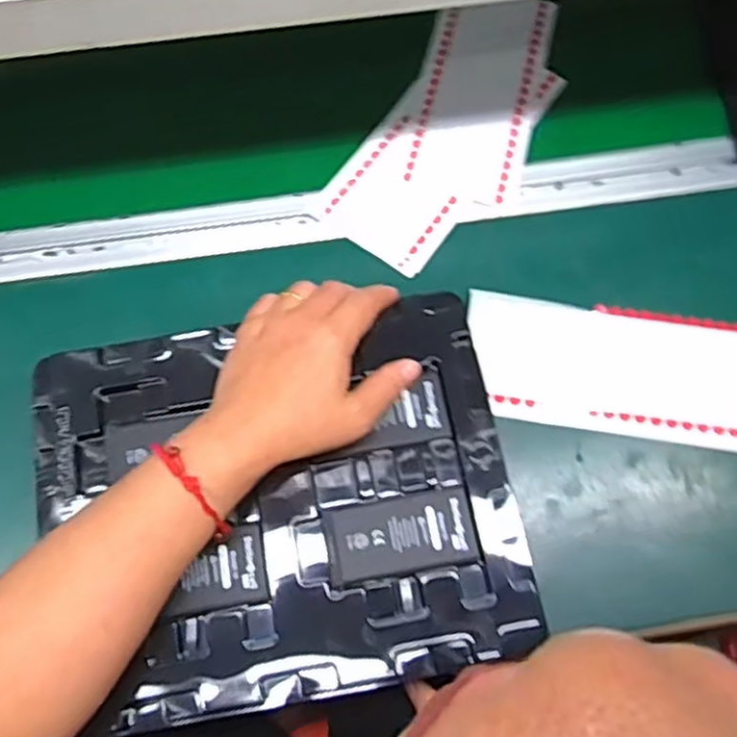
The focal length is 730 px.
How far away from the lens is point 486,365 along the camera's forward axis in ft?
1.674

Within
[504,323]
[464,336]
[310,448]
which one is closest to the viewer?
[310,448]

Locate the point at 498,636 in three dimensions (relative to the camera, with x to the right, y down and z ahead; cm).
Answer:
(7.1, 14.7, 41.5)

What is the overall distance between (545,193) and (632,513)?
24.2 centimetres

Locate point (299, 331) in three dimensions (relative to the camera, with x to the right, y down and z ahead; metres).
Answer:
(-0.040, -0.021, 0.420)

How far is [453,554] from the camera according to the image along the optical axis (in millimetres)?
430

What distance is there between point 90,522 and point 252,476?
0.286ft

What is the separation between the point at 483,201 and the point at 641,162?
134 millimetres

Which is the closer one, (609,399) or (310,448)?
(310,448)

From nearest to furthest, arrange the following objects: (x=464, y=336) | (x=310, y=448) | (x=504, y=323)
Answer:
(x=310, y=448)
(x=464, y=336)
(x=504, y=323)

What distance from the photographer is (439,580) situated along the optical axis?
42.4 cm

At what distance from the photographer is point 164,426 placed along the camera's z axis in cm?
45.0

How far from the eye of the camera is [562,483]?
1.623ft

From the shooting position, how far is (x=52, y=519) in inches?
16.73

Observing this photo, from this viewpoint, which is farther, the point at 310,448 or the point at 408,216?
the point at 408,216

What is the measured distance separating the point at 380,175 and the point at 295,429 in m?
0.238

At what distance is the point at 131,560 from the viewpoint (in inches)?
14.76

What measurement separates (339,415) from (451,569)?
0.109 m

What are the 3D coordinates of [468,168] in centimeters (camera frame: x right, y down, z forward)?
(7.7, -15.4, 56.0)

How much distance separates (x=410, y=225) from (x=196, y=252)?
0.528ft

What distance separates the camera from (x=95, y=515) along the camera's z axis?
38.5cm

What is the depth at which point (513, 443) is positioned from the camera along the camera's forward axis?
50.1 centimetres

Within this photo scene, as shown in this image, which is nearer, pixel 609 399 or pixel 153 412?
pixel 153 412
